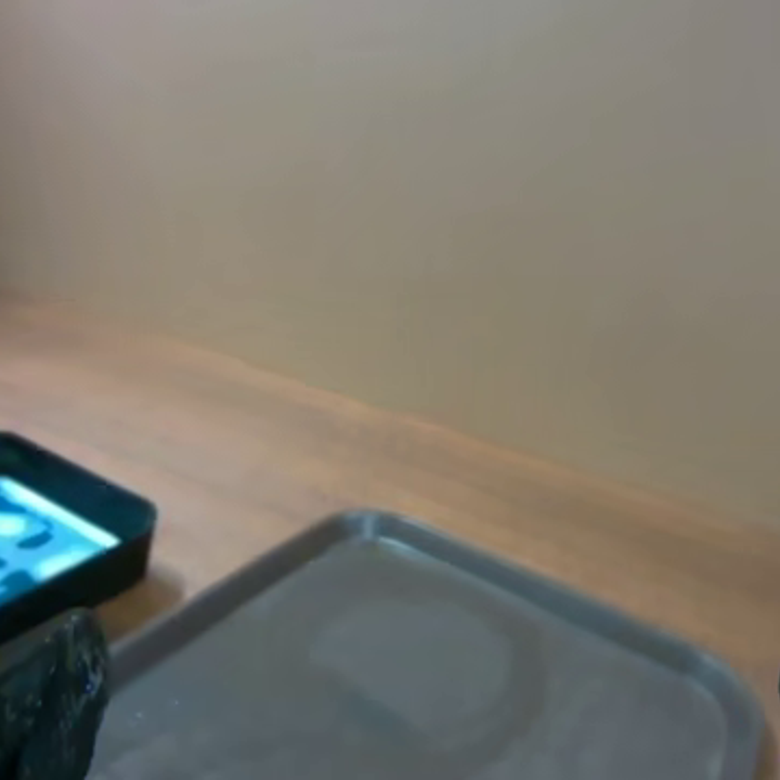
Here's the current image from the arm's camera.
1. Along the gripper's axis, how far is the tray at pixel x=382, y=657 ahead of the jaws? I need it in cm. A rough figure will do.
23
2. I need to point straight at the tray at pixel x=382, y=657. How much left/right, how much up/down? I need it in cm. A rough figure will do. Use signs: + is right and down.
-4, 23
